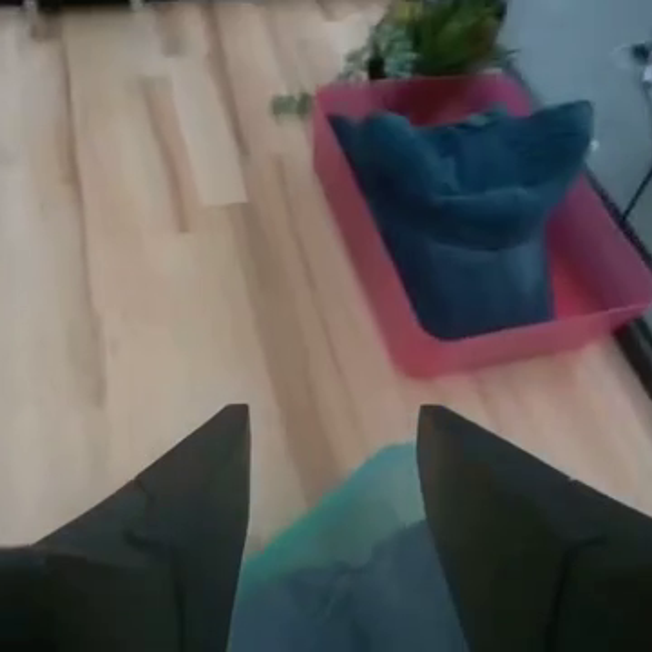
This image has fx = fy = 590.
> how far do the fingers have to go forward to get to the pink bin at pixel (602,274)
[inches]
About 13.9 in.
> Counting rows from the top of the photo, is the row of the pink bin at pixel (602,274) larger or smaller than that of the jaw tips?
Smaller.
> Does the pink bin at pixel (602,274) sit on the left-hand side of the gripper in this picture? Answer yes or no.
No.
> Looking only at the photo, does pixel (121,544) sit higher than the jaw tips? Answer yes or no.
No.
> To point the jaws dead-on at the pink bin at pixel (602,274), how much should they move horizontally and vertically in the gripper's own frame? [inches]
9.3 in right and 2.6 in down.
